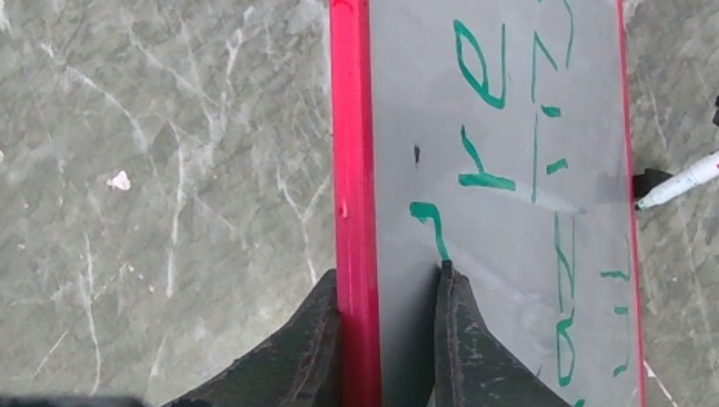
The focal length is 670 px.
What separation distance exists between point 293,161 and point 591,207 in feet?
0.58

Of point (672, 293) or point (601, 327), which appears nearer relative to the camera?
point (601, 327)

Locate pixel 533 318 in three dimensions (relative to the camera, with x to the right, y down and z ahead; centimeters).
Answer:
(5.2, 3.4, 19.3)

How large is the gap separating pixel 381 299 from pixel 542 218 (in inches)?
4.13

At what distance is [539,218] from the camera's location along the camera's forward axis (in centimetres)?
20.6

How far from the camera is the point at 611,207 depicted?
0.974ft

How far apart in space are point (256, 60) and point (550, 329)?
0.812ft

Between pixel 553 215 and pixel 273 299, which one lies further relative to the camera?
pixel 273 299

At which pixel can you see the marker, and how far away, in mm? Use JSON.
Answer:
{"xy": [702, 171], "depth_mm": 274}

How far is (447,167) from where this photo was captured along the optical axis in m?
0.15

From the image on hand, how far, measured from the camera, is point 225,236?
14.94 inches

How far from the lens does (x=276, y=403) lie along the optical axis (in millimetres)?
80

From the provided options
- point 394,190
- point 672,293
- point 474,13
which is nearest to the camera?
point 394,190

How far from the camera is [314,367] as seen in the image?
0.302ft

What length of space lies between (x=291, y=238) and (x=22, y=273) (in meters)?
0.15

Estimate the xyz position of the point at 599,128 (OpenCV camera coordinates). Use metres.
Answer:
(0.108, -0.033, 0.288)

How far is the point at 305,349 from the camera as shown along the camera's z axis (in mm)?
98

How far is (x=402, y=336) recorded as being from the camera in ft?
0.41
